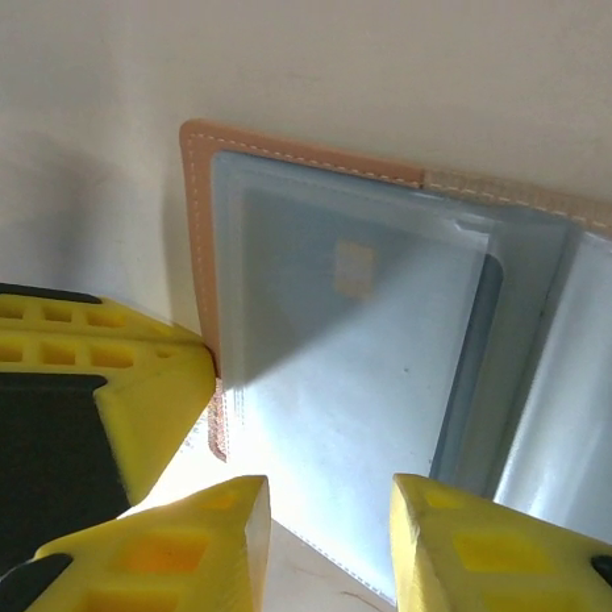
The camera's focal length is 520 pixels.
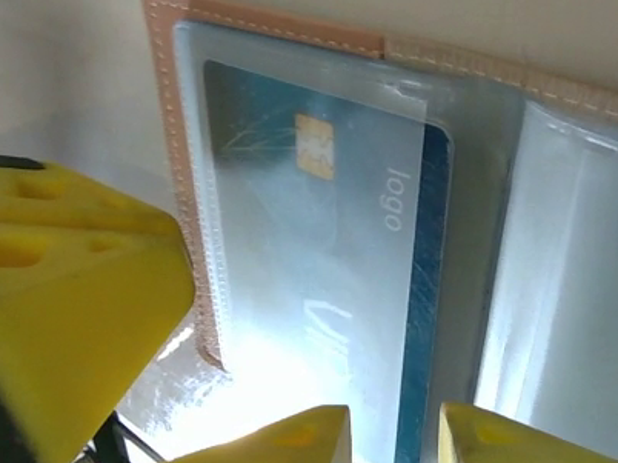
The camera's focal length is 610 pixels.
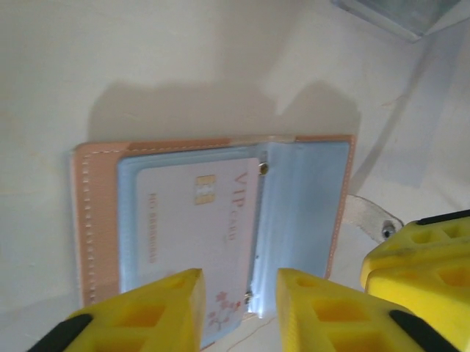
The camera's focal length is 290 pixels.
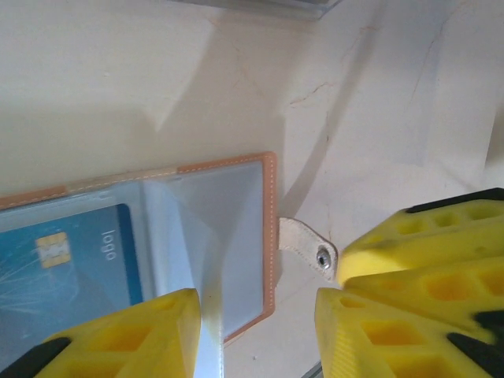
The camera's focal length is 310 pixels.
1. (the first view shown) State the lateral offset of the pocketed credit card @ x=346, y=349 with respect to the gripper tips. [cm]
right 0.3 cm
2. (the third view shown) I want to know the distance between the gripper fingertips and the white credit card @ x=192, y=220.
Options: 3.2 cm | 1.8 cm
3.2 cm
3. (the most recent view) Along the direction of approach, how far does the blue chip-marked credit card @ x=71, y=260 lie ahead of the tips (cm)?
1.5 cm
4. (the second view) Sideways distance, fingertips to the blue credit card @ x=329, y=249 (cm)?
left 1.3 cm
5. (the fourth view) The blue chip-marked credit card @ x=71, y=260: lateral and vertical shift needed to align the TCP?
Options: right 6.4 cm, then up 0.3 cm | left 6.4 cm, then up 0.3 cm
left 6.4 cm, then up 0.3 cm
